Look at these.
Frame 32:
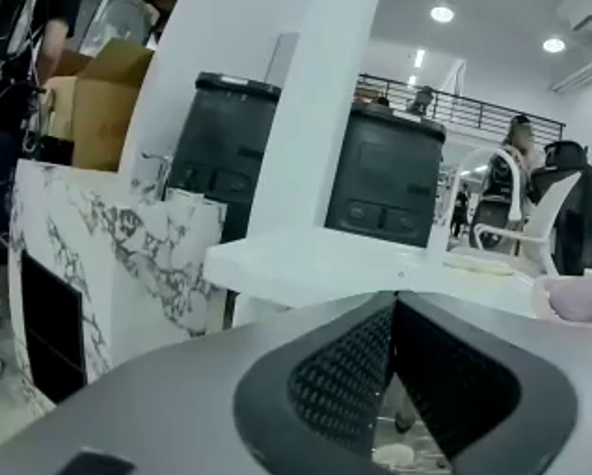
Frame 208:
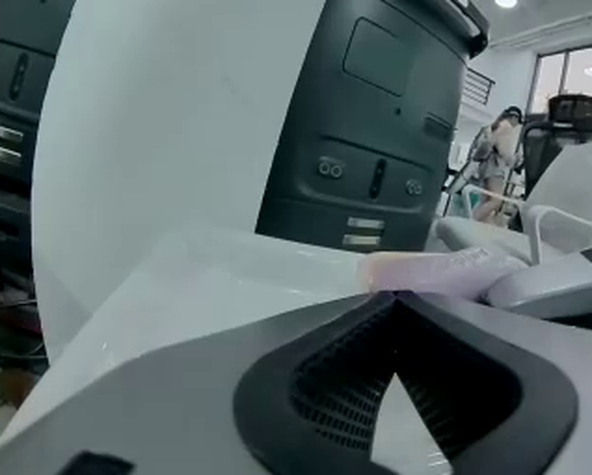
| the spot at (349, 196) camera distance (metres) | 0.6 |
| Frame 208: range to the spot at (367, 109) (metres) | 0.5 |
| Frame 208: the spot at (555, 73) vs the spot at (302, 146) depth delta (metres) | 3.0 |
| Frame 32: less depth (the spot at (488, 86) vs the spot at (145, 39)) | spot at (145, 39) |
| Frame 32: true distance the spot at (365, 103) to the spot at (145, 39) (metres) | 2.3 |
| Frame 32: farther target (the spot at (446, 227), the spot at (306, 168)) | spot at (306, 168) |
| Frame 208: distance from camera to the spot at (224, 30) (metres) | 0.2 |
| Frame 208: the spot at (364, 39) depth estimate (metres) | 0.4 |
